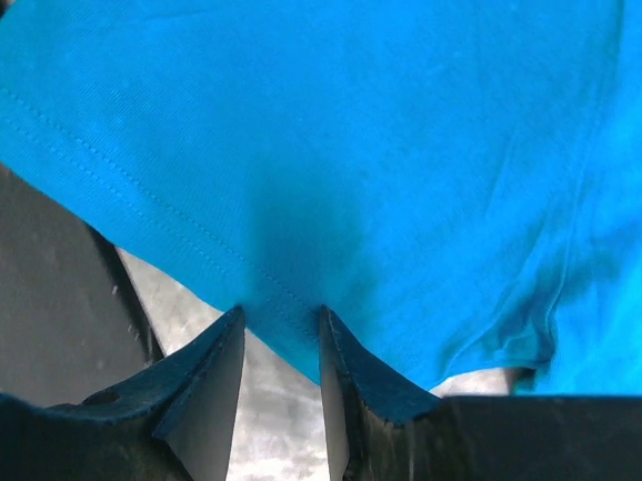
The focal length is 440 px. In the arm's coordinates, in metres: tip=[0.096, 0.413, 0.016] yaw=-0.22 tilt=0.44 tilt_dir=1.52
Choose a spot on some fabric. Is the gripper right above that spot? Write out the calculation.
Fabric: pixel (415, 167)
Where the gripper would land: (279, 318)
Error right in the picture: about 0.040 m
Error up in the picture: about 0.052 m
Picture right, in the arm's axes = (cos(yaw), sin(yaw)) = (cos(-0.22), sin(-0.22)) = (0.976, -0.218)
Picture up, in the arm's axes = (-sin(yaw), cos(yaw)) = (0.218, 0.976)
Move = error right * picture right + error up * picture up = 0.040 * (0.976, -0.218) + 0.052 * (0.218, 0.976) = (0.050, 0.042) m
Goal = tip + move = (0.096, 0.413) + (0.050, 0.042) = (0.146, 0.455) m
Length of the move = sqrt(0.050^2 + 0.042^2) = 0.065 m
Lined up (within 0.02 m)? 0.065 >= 0.02, so no
